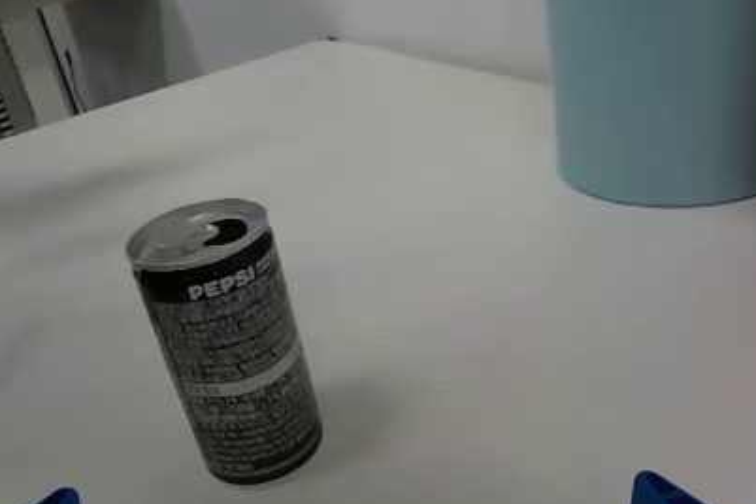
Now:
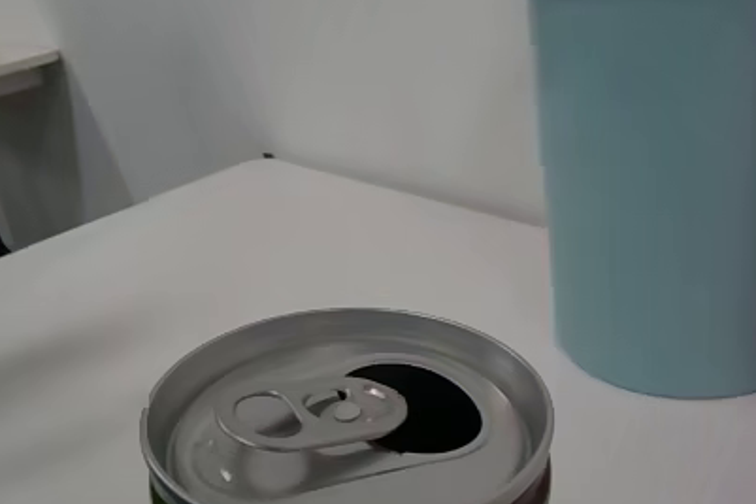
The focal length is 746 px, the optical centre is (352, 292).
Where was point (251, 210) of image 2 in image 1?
[308, 78]
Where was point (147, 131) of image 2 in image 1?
[227, 24]
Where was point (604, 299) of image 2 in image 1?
[592, 110]
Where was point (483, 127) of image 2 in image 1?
out of view
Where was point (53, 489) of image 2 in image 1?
[100, 260]
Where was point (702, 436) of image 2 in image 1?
[667, 233]
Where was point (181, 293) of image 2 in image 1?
[232, 135]
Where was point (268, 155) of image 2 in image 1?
[331, 38]
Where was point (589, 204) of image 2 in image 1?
[580, 15]
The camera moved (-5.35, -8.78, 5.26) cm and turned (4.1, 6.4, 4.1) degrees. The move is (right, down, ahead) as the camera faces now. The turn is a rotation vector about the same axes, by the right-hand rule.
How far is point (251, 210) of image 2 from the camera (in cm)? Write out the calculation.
Same point in image 1: (308, 78)
Lens distortion: small
With the camera's turn undone = (308, 78) rotated by (-4.1, -6.4, -4.1) degrees = (212, 139)
Shift in y = 139 - 210 = -71 px
Pixels from centre = 139 - 292 = -153 px
Depth = (focal length * move down - pixels from centre * move ahead) / shift = (746 * (-8.78) - (-153) * 5.26) / (-71) = (-6549.88 - (-804.78)) / (-71) = -5745.1 / (-71) = 80.9 cm
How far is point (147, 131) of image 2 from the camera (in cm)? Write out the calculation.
Same point in image 1: (227, 24)
Lens distortion: small
With the camera's turn undone = (227, 24) rotated by (-4.1, -6.4, -4.1) degrees = (126, 89)
Shift in y = 89 - 131 = -42 px
Pixels from centre = 89 - 292 = -203 px
Depth = (focal length * move down - pixels from centre * move ahead) / shift = (746 * (-8.78) - (-203) * 5.26) / (-42) = (-6549.88 - (-1067.78)) / (-42) = -5482.1 / (-42) = 130.5 cm
